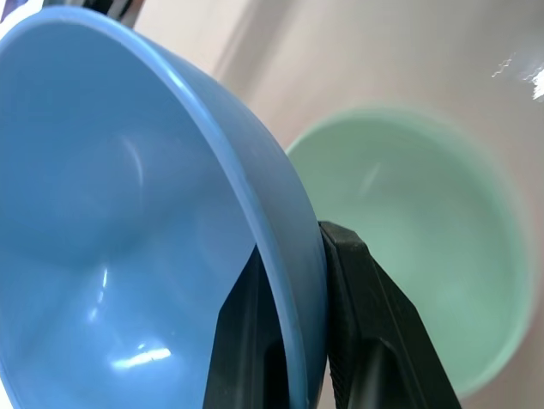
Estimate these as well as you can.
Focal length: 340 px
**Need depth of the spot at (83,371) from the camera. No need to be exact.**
The camera is 14 centimetres from the spot at (83,371).

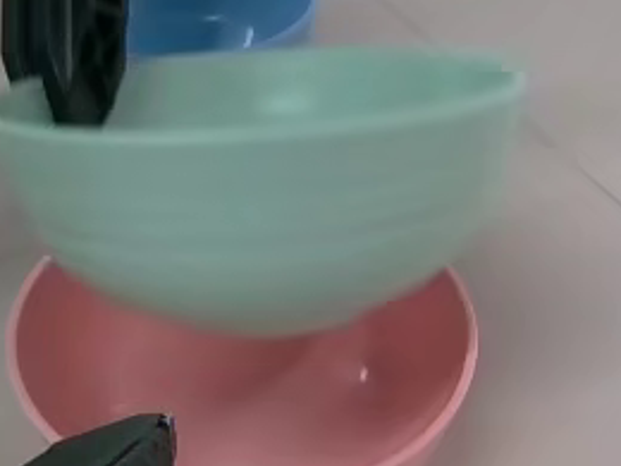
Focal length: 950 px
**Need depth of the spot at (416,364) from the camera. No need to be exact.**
The camera is 30 centimetres from the spot at (416,364).

